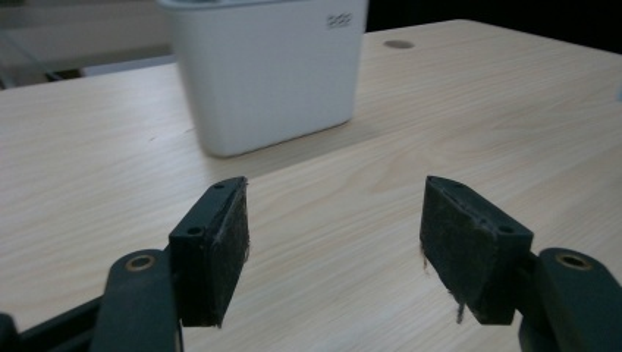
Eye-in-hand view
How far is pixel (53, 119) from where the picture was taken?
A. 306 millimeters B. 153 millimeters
A
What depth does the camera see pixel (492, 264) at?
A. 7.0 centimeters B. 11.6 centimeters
A
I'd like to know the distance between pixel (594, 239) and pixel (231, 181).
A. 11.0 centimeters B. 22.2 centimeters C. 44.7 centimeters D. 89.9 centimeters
B
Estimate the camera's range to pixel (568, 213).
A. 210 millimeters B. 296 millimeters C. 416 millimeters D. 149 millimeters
A
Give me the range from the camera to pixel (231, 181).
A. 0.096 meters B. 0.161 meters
A
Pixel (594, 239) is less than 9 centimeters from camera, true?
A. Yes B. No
B
